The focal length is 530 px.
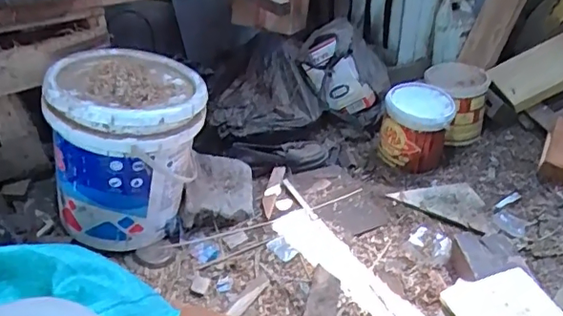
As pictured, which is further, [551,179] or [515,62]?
[515,62]

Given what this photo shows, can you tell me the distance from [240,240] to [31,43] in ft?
2.040

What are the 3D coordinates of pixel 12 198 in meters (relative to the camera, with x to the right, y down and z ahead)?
(-0.631, 0.094, 1.282)

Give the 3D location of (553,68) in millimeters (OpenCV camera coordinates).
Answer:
(770, -254, 1476)

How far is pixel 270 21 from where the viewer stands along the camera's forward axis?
52.55 inches

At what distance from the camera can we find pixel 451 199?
1.270m

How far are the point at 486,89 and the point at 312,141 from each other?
48.1 centimetres

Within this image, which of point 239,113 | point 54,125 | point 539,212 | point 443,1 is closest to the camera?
point 54,125

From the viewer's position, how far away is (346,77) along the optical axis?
4.678 ft

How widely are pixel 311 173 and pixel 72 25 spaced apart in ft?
2.175

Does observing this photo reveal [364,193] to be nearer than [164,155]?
No

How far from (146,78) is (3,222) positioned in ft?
1.369

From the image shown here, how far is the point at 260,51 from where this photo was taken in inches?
57.22

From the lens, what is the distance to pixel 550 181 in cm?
131.9

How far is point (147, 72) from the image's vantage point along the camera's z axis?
1.143m

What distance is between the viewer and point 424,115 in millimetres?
1282

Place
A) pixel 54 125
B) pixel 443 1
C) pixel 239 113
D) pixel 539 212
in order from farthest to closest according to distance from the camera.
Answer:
pixel 443 1 → pixel 239 113 → pixel 539 212 → pixel 54 125

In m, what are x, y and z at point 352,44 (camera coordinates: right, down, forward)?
(0.189, -0.301, 1.402)

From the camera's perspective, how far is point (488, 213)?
48.34 inches

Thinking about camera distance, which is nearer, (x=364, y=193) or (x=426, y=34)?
(x=364, y=193)

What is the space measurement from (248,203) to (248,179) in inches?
2.32

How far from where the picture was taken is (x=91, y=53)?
1147 millimetres

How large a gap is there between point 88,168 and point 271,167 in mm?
486
